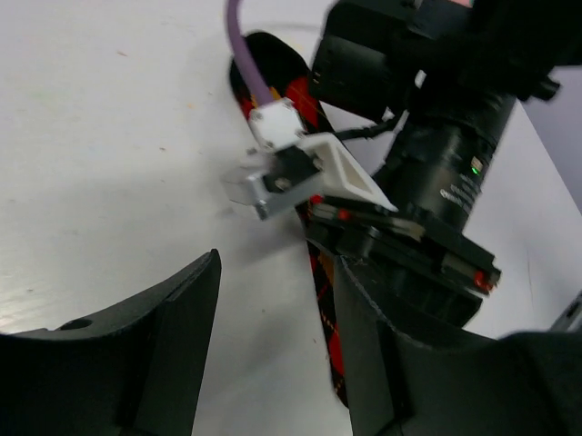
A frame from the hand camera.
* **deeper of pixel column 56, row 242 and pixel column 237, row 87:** pixel column 237, row 87
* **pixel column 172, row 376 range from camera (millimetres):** 94
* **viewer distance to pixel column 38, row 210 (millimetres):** 188
